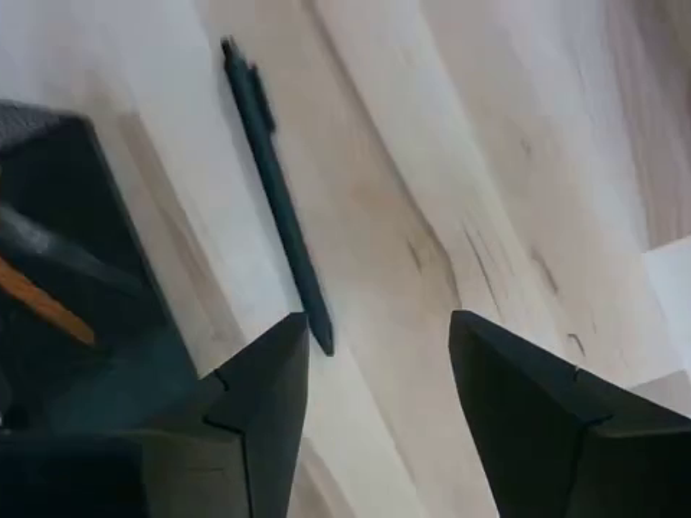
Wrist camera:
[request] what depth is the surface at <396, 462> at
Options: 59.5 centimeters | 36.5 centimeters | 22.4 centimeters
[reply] 22.4 centimeters
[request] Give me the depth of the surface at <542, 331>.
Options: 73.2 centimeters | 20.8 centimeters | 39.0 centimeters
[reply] 20.8 centimeters
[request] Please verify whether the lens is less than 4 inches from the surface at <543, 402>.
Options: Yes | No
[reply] Yes
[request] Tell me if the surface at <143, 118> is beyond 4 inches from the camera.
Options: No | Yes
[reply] Yes
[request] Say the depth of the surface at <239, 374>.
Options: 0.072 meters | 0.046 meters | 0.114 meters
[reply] 0.072 meters
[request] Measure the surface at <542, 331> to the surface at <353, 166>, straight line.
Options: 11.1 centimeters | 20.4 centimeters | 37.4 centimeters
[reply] 11.1 centimeters
